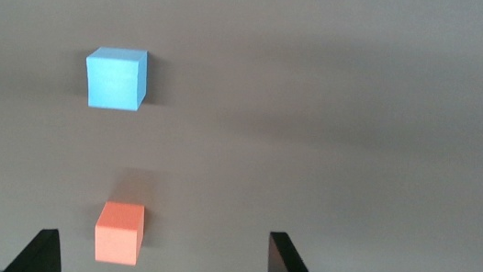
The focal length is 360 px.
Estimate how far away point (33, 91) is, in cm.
48.9
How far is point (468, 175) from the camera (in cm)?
50.3
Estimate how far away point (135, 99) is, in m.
0.423
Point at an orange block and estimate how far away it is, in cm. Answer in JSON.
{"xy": [120, 232], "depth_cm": 50.1}
